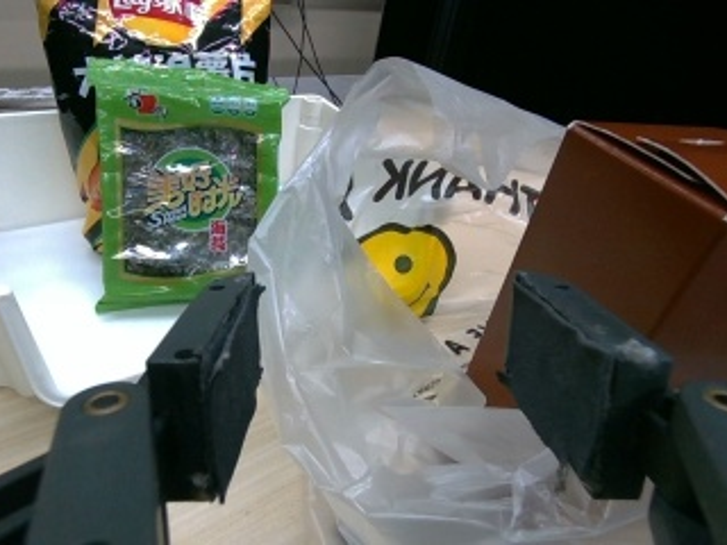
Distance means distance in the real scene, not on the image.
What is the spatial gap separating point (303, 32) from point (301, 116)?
1.38 m

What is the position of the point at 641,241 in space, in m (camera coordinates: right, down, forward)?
(0.061, -0.007, 0.110)

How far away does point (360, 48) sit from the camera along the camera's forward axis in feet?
5.90

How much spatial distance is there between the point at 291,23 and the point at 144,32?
1477 mm

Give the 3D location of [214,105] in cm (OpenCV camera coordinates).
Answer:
(-8.8, -9.9, 28.8)

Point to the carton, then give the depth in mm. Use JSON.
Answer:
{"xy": [659, 248], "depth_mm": 106}

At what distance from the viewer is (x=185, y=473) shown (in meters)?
0.07

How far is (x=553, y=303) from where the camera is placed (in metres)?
0.09

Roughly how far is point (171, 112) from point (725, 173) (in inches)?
10.57

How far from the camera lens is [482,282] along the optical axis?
1.180 ft

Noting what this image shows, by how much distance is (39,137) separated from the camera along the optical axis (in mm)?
326

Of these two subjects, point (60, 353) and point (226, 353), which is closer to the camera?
point (226, 353)

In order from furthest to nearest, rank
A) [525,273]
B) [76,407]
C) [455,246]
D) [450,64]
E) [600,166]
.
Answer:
[450,64]
[455,246]
[600,166]
[525,273]
[76,407]

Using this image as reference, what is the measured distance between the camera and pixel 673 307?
10.5cm

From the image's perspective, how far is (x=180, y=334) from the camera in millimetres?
76

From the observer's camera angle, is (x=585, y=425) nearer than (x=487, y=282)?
Yes

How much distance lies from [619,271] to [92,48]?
0.989ft

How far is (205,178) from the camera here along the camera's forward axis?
0.978 ft
